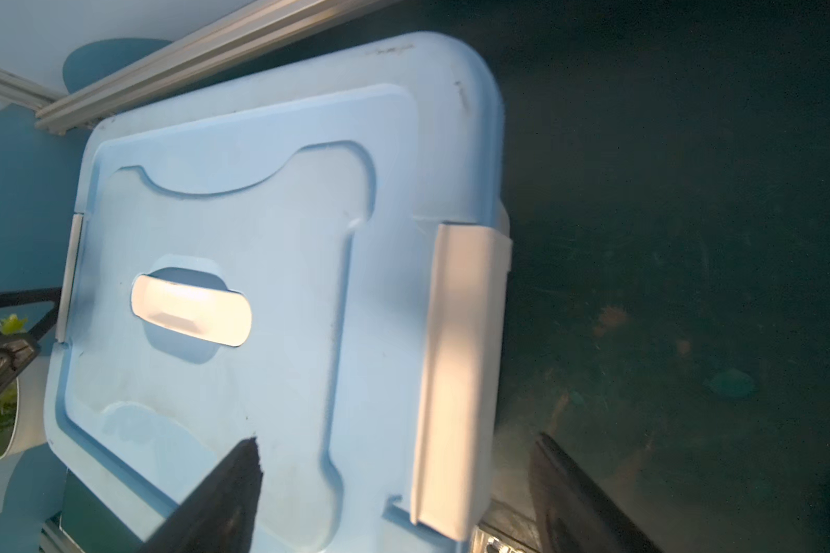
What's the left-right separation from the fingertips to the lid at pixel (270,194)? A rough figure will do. 5 cm left
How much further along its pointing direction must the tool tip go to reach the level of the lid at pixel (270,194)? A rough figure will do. 10 cm
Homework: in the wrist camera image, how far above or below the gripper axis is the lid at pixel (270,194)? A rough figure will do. 4 cm up
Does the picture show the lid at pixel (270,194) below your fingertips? no
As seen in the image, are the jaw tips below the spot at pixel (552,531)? no
